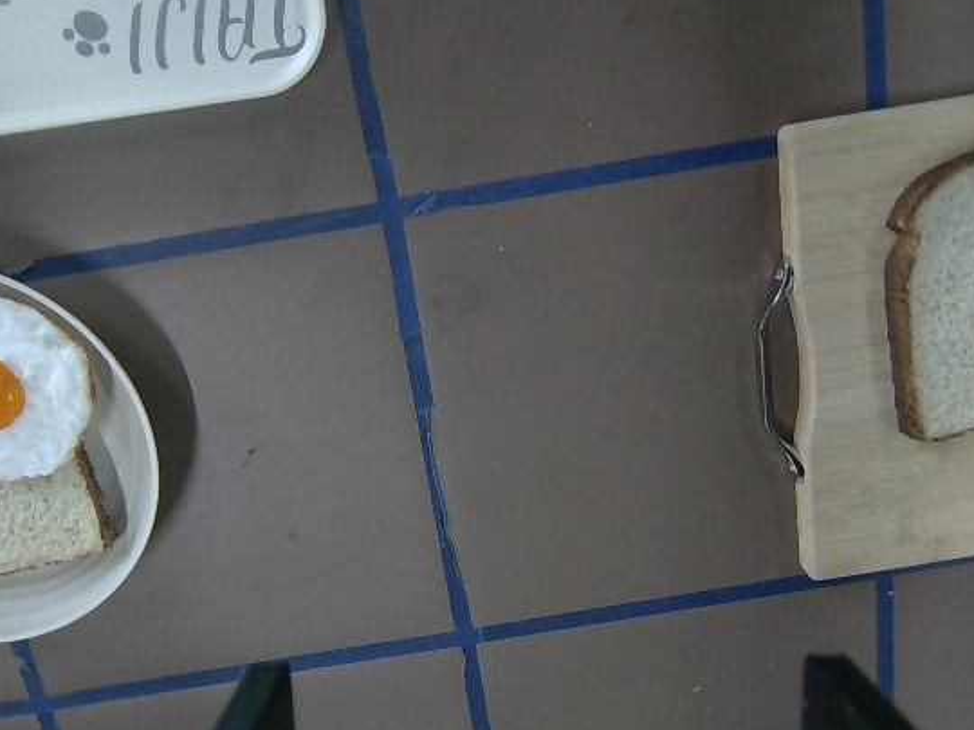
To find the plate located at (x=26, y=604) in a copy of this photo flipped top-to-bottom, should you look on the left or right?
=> left
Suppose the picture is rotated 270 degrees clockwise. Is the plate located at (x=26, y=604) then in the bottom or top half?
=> bottom
